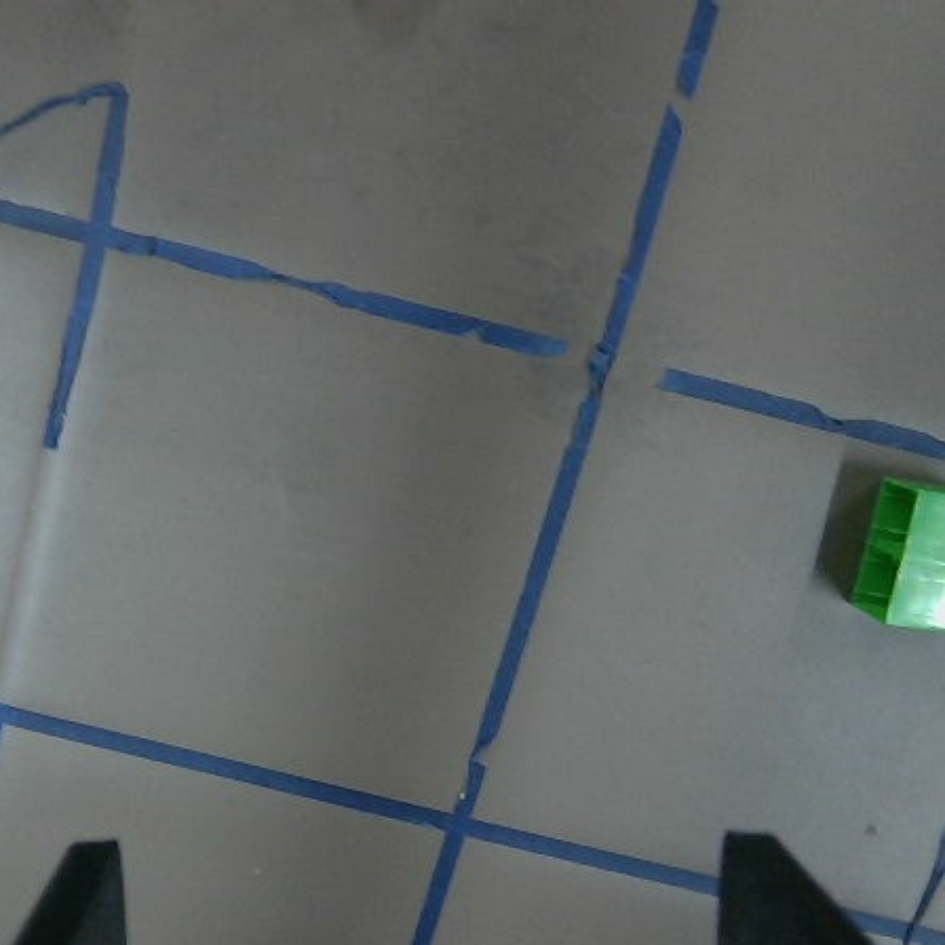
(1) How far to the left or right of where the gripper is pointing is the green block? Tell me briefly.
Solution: 0.245 m right, more or less.
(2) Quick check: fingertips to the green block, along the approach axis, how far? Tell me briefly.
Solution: 0.279 m in the pointing direction.
